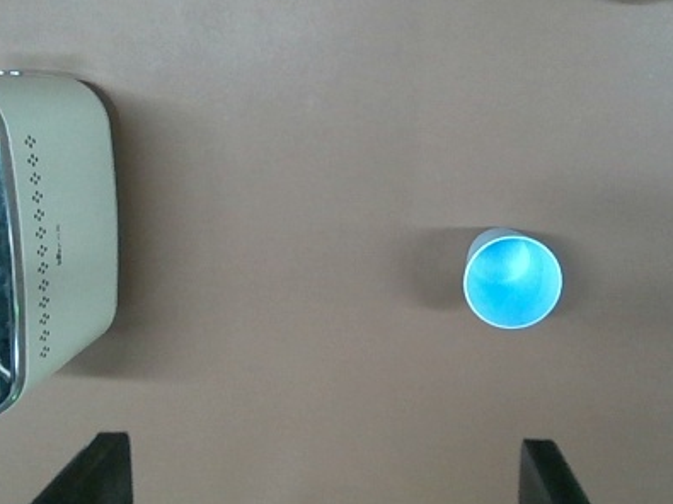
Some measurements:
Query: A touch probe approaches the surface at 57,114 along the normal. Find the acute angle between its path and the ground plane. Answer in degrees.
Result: 1°.
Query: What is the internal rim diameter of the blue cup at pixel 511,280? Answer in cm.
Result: 6.9 cm.
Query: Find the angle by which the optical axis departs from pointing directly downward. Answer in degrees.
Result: 15°.
